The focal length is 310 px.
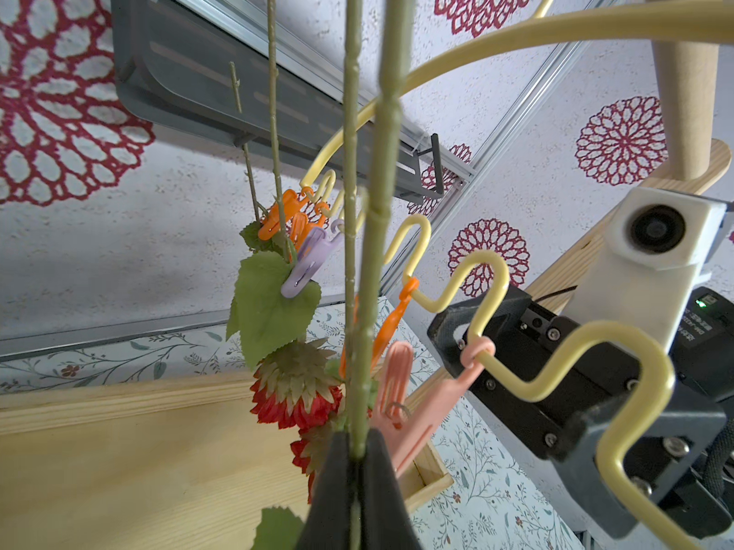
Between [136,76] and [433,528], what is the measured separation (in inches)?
25.28

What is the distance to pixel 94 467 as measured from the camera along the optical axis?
318 mm

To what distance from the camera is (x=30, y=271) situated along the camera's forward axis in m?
0.332

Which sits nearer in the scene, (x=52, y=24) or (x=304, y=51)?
(x=52, y=24)

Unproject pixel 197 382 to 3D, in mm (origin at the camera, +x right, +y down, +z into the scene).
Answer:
(-220, 130, 399)

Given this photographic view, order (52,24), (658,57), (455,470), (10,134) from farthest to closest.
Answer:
(455,470) > (10,134) > (52,24) > (658,57)

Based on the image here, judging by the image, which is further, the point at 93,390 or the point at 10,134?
the point at 93,390

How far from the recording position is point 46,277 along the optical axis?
0.348 meters

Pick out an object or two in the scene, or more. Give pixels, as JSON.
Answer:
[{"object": "green flower stem", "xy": [380, 238]}]

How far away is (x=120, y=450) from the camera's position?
0.340 meters

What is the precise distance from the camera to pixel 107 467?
32.4 centimetres

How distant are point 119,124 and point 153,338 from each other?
0.954 ft

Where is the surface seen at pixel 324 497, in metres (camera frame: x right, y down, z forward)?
(-0.009, 0.046, 0.068)

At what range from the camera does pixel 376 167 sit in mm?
68

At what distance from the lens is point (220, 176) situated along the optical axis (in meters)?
0.409

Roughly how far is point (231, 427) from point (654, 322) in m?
0.460

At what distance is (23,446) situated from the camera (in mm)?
293

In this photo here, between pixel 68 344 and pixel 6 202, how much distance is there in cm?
19.2
